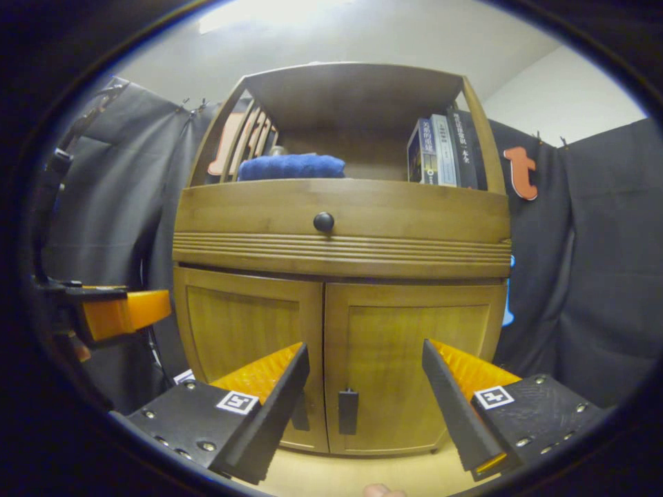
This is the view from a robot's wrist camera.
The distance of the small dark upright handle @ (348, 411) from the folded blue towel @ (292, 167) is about 404 millimeters.
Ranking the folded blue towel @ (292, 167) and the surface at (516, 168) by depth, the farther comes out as the surface at (516, 168).
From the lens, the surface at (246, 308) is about 271 millimeters away.
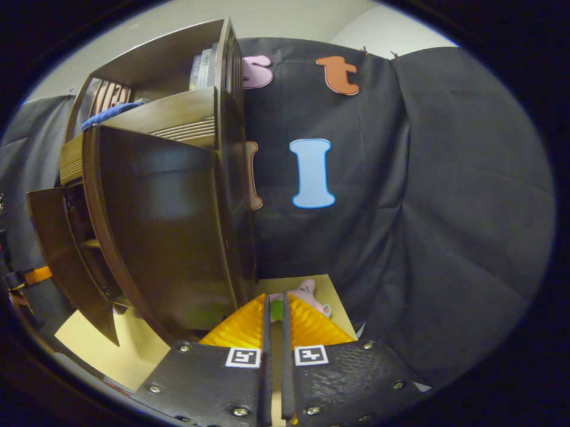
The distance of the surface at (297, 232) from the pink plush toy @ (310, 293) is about 288 millimeters.
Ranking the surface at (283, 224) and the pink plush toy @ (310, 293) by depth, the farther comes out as the surface at (283, 224).
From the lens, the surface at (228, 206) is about 360 millimeters away.
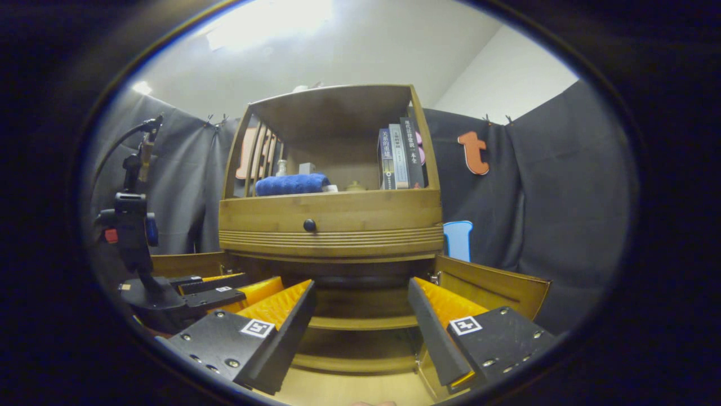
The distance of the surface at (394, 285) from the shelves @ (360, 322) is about 279 millimeters.
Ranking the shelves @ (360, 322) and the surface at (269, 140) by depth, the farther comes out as the surface at (269, 140).
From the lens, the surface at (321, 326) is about 374 millimeters away.
